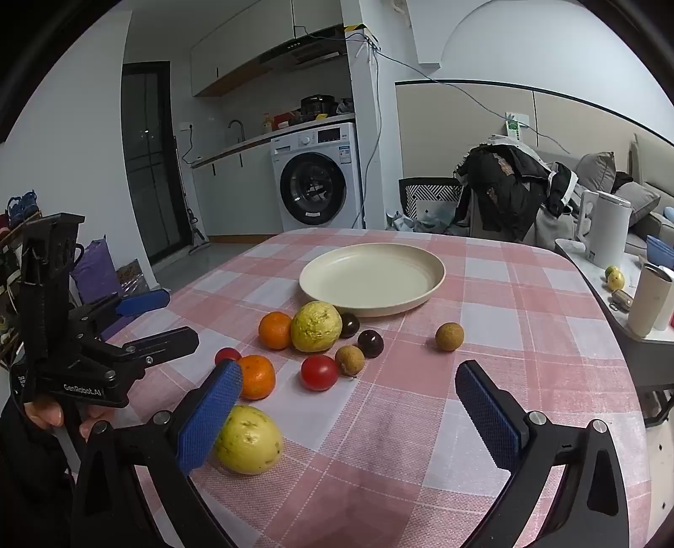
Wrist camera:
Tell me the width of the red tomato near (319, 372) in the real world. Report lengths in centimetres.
That'd be about 3.2 centimetres.
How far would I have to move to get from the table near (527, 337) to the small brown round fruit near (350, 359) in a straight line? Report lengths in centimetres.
Approximately 18.4 centimetres.
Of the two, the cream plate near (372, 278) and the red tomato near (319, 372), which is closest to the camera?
The red tomato, by the look of it.
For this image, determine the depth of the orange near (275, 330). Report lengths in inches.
Roughly 9.3 inches.
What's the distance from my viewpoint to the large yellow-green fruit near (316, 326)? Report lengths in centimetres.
It's about 22.3 centimetres away.
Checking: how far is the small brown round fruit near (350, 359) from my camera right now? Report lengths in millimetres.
It's roughly 204 millimetres from the lens.
